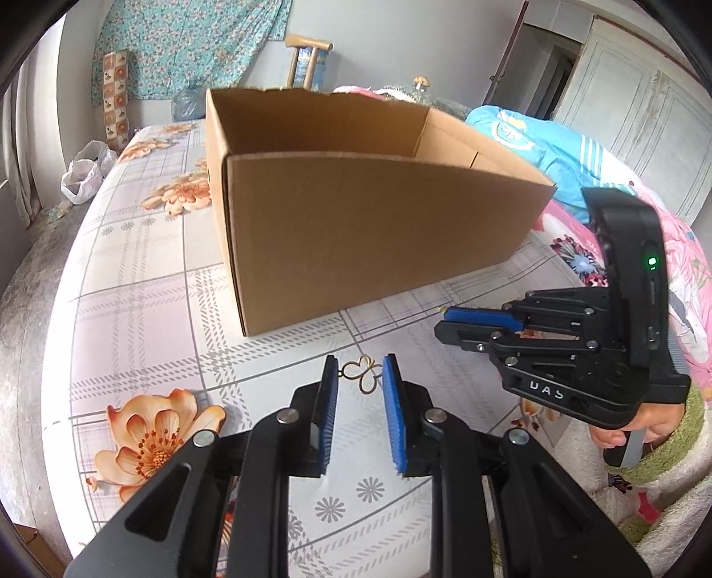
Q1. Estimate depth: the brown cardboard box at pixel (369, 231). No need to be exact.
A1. roughly 135 mm

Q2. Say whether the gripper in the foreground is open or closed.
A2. The gripper is partly open, with a small gap between its fingertips.

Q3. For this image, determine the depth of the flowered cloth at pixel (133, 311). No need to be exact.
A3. roughly 144 mm

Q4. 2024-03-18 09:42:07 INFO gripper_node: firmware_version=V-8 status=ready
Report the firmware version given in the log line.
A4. The firmware version is V-8.

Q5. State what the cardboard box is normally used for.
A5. Storing or shipping things

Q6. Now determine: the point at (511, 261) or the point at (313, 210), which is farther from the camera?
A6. the point at (511, 261)

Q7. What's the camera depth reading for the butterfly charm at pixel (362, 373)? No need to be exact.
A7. roughly 164 mm

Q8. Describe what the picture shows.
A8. A gripper with blue-lined fingers has a small looped wire piece between its tips above a checked, flower-printed cloth, with an open cardboard box behind it and a second, hand-held gripper on the right.

